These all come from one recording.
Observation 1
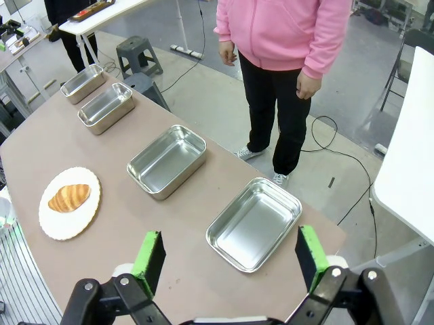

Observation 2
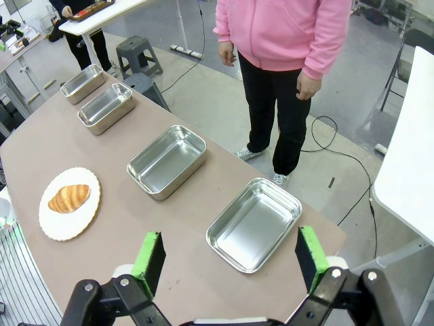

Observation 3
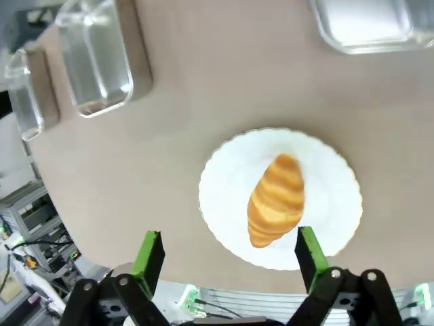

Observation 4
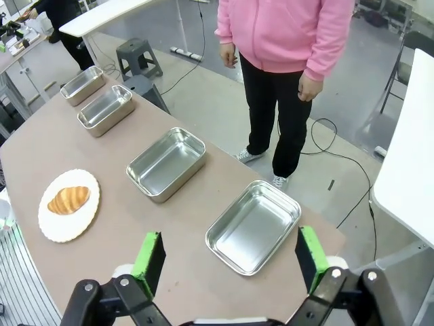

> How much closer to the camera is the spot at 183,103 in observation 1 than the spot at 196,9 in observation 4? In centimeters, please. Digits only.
125.2
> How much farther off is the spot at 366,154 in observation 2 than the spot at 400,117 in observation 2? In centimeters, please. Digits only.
93.3
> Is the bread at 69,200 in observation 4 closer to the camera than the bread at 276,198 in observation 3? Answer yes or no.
No.
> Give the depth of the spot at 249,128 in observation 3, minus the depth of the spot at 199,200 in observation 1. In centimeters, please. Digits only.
-26.5
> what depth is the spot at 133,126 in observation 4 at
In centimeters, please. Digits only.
72.4
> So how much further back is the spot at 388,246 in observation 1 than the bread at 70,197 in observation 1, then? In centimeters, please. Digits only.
66.1
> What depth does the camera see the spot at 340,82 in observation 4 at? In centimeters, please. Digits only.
205.4
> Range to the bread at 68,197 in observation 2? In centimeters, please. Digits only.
55.4
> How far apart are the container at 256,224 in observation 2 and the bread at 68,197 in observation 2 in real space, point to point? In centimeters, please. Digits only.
47.4
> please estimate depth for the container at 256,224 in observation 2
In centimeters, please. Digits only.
51.6
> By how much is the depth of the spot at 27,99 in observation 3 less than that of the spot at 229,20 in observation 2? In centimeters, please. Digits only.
37.3
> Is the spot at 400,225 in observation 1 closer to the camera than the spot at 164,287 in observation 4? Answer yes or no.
No.
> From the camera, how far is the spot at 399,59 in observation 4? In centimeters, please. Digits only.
148.2
